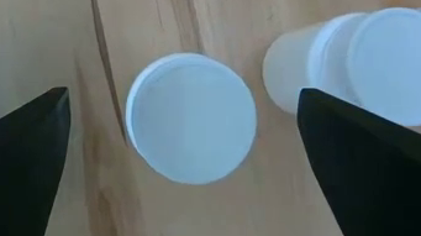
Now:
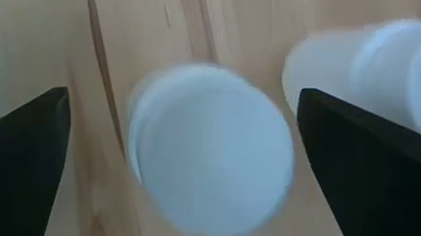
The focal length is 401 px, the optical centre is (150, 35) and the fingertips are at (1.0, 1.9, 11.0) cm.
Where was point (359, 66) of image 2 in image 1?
[315, 53]
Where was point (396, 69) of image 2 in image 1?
[340, 52]
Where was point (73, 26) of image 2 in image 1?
[78, 26]
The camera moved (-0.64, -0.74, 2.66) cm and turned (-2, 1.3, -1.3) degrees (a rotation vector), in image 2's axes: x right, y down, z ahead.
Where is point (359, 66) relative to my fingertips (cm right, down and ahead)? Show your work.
Match in image 1: (315, 53)
Lens distortion: small
Corrected for the turn = (315, 53) rotated by (2, -1.3, 1.3) degrees = (304, 42)
Disparity in x = 304 − 359 = -55 px
Pixels from centre = 304 − 150 = 154 px
Depth = (focal length × move right − pixels from centre × move ahead) ÷ disparity = (401 × (-0.64) − 154 × 2.66) ÷ (-55) = (-256.64 − 409.64) ÷ (-55) = -666.28 ÷ (-55) = 12.1 cm
Right of the camera = (x − centre x) × depth ÷ focal length = (359 − 150) × 12.1 ÷ 401 = 6.3 cm
Down from the camera = (y − centre y) × depth ÷ focal length = (66 − 35) × 12.1 ÷ 401 = 0.9 cm
From the fingertips = (right, down, depth) − fingertips = (6.3, 0.9, 12.1) − (1.0, 1.9, 11.0) = (5.3, -1.0, 1.1) cm
If I closed now, would that point be between the fingertips? no
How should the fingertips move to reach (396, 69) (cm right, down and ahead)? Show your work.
Match in image 1: (340, 52)
Lens distortion: small
Corrected for the turn = (340, 52) rotated by (2, -1.3, 1.3) degrees = (329, 42)
Disparity in x = 329 − 396 = -67 px
Pixels from centre = 329 − 150 = 179 px
Depth = (focal length × move right − pixels from centre × move ahead) ÷ disparity = (401 × (-0.64) − 179 × 2.66) ÷ (-67) = (-256.64 − 476.14) ÷ (-67) = -732.78 ÷ (-67) = 10.9 cm
Right of the camera = (x − centre x) × depth ÷ focal length = (396 − 150) × 10.9 ÷ 401 = 6.7 cm
Down from the camera = (y − centre y) × depth ÷ focal length = (69 − 35) × 10.9 ÷ 401 = 0.9 cm
From the fingertips = (right, down, depth) − fingertips = (6.7, 0.9, 10.9) − (1.0, 1.9, 11.0) = (5.7, -1.0, -0.1) cm
If I closed now, would that point be between the fingertips? no
